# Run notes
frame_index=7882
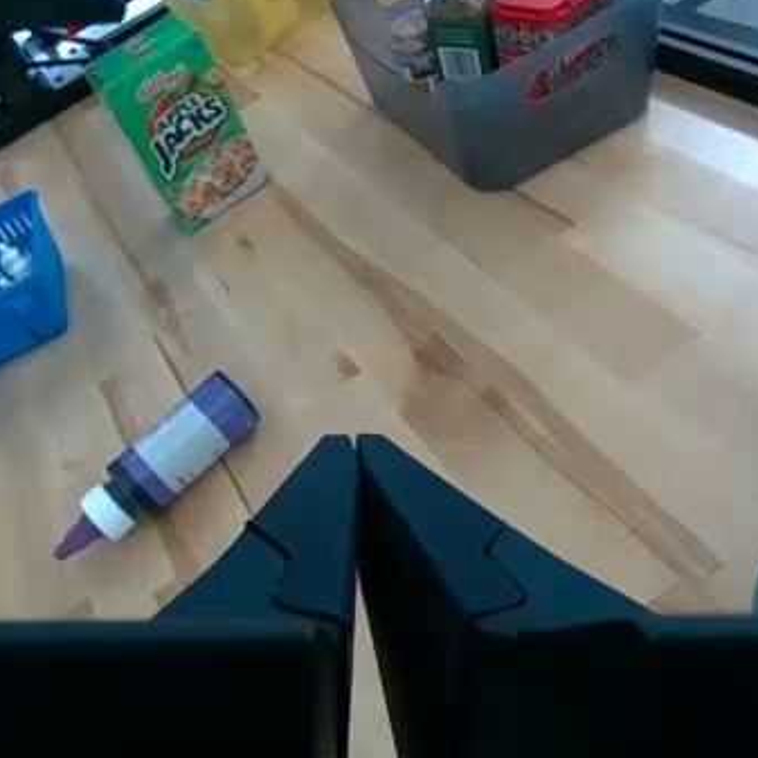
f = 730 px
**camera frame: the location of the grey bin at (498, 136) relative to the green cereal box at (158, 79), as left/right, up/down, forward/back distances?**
right 0.199 m, down 0.049 m, back 0.045 m

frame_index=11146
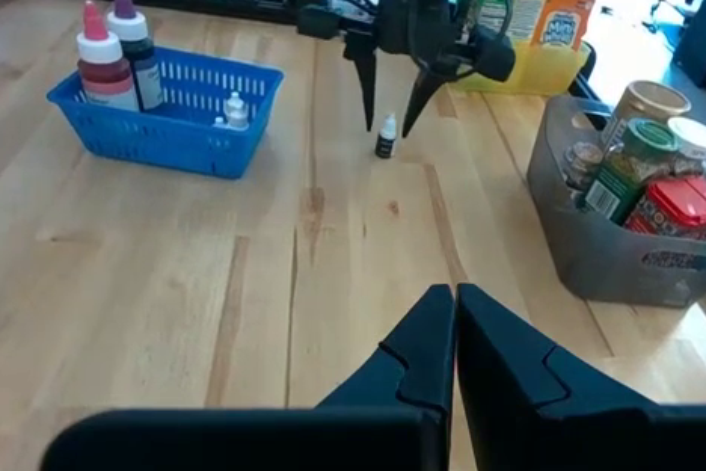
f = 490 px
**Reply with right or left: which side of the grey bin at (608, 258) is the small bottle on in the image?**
left

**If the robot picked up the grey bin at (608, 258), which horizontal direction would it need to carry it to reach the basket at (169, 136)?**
left

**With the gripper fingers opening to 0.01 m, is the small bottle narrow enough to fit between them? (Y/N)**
N

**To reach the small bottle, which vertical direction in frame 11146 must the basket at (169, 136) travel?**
up

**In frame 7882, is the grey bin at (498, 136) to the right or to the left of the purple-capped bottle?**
right

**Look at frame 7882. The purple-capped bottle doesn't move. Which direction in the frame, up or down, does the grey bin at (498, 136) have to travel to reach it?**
down

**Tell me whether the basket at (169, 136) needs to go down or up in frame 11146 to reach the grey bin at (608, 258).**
down

